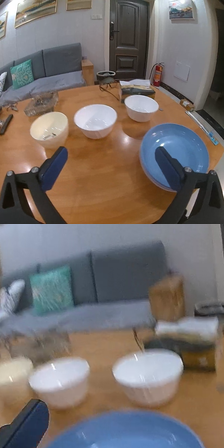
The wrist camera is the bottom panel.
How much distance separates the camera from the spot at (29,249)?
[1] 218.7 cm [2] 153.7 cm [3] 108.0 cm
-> 1
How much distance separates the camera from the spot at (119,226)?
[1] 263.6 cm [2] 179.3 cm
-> 2
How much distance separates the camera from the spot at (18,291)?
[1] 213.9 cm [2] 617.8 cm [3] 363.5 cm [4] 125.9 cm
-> 1
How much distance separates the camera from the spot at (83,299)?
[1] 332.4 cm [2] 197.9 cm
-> 2
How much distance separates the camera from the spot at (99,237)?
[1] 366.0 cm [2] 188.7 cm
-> 2
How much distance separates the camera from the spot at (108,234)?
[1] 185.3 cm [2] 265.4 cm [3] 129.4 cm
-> 1
